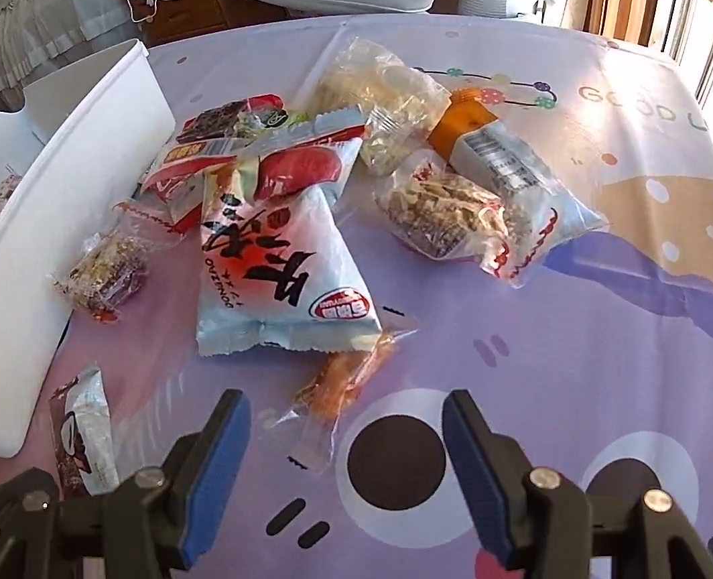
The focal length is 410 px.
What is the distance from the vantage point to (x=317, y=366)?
18.3 cm

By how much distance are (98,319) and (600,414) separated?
0.841 feet

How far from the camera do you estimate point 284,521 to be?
15.2 centimetres

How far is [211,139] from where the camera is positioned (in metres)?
0.211

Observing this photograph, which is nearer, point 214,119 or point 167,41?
point 214,119

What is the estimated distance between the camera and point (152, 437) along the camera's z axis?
0.590ft

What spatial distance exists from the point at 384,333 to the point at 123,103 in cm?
24.0

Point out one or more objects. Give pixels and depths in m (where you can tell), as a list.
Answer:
- slim clear sachet (344,380)
- puffy pale-blue bag (277,273): 0.155 m

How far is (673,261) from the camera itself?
171 millimetres

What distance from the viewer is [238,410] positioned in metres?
0.106

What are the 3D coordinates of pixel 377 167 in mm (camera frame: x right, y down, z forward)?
(12, -67, 218)

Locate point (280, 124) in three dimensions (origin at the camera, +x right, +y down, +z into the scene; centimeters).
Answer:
(-4.9, -10.6, 24.7)

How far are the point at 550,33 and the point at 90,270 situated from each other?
404mm

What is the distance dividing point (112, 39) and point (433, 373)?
1.580 meters

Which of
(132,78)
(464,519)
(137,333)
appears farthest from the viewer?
(132,78)

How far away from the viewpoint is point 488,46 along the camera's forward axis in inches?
11.22

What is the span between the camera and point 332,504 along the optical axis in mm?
152

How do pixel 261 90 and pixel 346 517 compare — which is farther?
pixel 261 90
